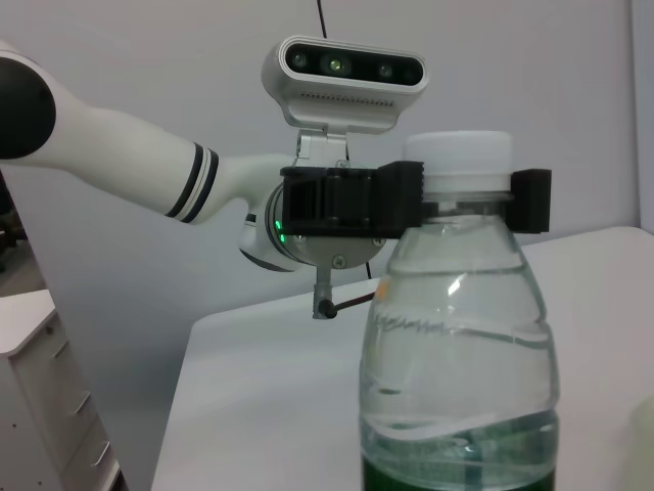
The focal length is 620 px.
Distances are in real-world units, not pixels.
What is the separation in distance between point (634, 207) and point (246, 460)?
0.60 metres

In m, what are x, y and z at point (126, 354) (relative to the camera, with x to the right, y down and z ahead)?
(-0.271, 0.140, 0.811)

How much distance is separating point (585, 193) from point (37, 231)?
2.242 ft

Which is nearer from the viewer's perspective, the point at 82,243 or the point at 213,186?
the point at 213,186

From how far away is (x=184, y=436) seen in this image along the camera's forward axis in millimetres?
564

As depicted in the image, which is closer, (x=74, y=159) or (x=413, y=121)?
(x=74, y=159)

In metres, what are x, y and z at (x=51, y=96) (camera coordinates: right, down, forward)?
(-0.168, -0.089, 0.372)

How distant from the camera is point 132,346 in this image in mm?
808

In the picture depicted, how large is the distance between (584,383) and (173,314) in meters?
0.50

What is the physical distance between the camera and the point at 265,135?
74.8cm

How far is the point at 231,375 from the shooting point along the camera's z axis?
25.51 inches

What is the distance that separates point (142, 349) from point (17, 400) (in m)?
0.78

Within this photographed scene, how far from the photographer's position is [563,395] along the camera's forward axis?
52.1cm

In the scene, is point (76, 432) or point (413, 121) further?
point (76, 432)

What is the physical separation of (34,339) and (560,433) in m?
1.34

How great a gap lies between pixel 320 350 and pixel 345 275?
179 millimetres

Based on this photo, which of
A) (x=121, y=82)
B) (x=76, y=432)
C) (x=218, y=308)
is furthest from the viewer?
(x=76, y=432)

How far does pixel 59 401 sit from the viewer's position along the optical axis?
154.6cm

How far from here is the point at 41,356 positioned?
1503 millimetres

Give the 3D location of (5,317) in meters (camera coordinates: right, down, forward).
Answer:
(-0.812, 0.174, 1.546)

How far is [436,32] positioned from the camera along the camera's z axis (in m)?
0.73

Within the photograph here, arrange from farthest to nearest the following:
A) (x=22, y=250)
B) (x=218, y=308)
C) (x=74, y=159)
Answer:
(x=22, y=250) > (x=218, y=308) > (x=74, y=159)

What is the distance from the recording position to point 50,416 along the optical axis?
4.905ft
